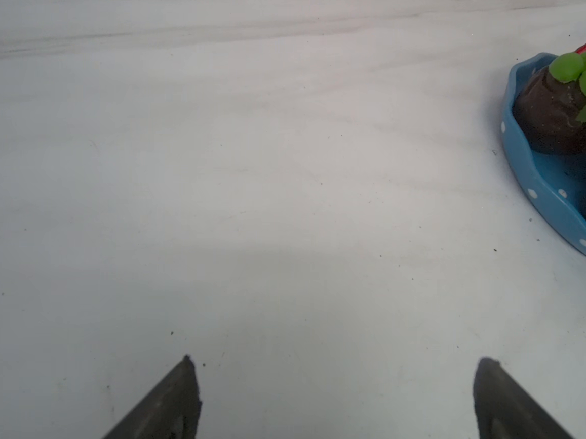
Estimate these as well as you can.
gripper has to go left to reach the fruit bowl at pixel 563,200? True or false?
false
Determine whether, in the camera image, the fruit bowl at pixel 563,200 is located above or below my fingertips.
above
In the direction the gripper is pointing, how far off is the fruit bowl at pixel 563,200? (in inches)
roughly 4.9 inches
